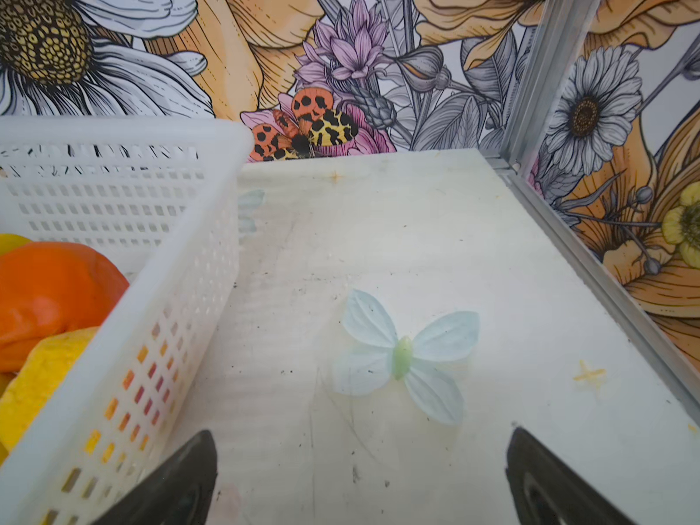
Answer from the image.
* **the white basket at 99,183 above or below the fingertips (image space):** above
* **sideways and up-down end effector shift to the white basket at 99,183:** left 19.8 centimetres, then up 4.7 centimetres
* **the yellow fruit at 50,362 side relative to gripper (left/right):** left
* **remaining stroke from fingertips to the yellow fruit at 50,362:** 5.0 centimetres
